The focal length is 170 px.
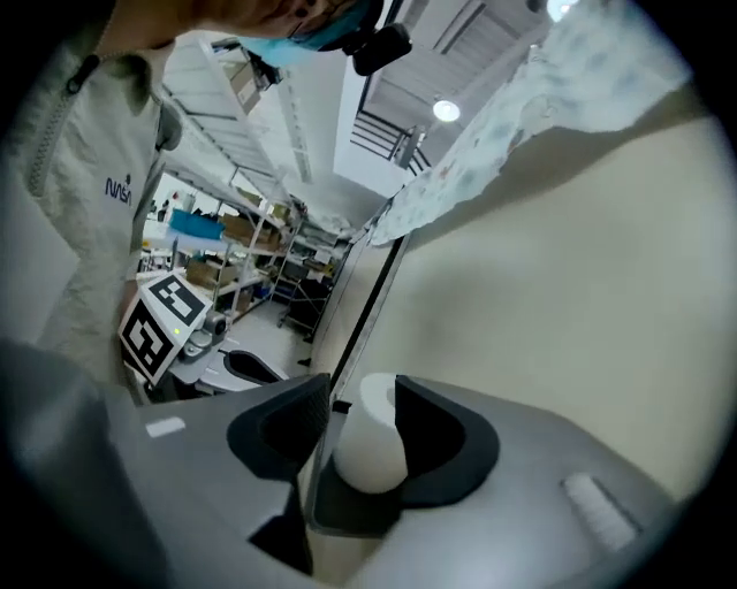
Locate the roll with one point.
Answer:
[369, 443]

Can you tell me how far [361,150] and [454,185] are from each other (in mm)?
2678

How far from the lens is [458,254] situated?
276 mm

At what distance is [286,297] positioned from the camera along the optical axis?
3.485 m

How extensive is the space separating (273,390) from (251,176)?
2.493 m

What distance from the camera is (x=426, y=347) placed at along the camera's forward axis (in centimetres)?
26.4

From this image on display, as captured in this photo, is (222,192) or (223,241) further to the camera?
(223,241)

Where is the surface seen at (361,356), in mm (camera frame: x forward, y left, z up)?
(706, 27, -264)

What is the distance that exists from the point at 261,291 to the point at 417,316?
3.157m

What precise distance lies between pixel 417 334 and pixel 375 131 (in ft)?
11.570

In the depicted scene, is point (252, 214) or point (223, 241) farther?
point (252, 214)

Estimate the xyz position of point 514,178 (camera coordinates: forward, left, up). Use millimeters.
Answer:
(171, -201, 157)

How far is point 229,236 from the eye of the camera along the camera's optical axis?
5.011 feet

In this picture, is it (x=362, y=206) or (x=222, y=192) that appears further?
(x=362, y=206)

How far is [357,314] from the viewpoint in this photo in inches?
32.47

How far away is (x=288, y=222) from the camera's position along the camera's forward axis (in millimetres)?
2684

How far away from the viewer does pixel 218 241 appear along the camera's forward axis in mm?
1232

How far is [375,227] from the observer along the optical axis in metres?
1.170
